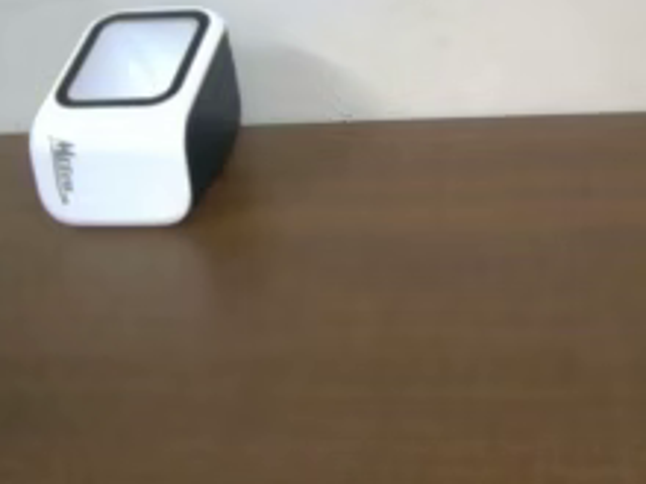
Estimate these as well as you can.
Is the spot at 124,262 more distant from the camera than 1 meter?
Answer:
No
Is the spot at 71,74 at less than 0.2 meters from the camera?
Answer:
No
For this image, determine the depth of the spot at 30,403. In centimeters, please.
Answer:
From the viewpoint of this photo, the spot at 30,403 is 43.2 centimeters away.
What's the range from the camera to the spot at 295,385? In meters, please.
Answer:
The depth of the spot at 295,385 is 0.410 meters.
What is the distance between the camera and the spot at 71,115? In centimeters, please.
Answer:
Measured from the camera, the spot at 71,115 is 54.6 centimeters away.
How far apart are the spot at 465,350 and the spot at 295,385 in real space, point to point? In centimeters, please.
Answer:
The vector from the spot at 465,350 to the spot at 295,385 has a length of 7.3 centimeters.
